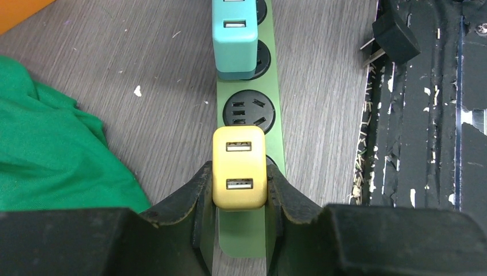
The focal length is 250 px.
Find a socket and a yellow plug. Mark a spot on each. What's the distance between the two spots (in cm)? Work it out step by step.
Socket: at (249, 110), depth ≈ 16.9 cm
Yellow plug: at (239, 141), depth ≈ 12.4 cm
Offset across the image ≈ 2.1 cm
Depth offset = 16.9 - 12.4 = 4.5 cm
Total distance = sqrt(offset across the image^2 + depth offset^2) = sqrt(2.1^2 + 4.5^2) = 5.0 cm
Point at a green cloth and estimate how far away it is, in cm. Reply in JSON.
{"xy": [63, 172], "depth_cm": 17.0}
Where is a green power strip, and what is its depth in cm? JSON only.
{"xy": [242, 224], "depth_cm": 14.9}
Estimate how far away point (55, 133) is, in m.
0.170
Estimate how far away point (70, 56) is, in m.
0.232
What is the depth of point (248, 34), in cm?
13.6
